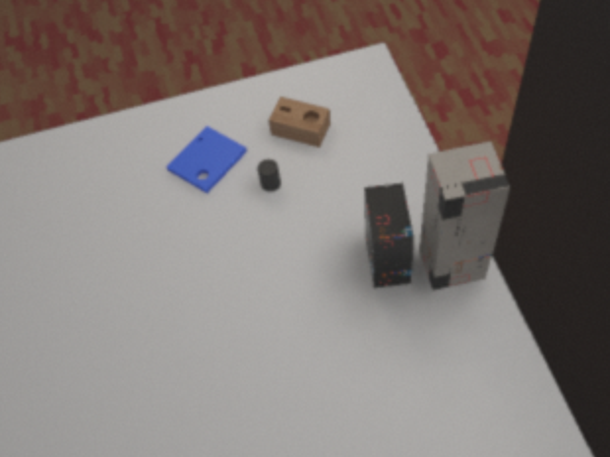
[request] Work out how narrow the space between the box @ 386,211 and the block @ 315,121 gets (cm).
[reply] 16.1 cm
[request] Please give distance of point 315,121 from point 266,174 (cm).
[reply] 12.4 cm
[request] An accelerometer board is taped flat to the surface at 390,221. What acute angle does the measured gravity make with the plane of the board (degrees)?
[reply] 90°
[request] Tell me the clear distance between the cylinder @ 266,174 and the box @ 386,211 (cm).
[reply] 14.0 cm
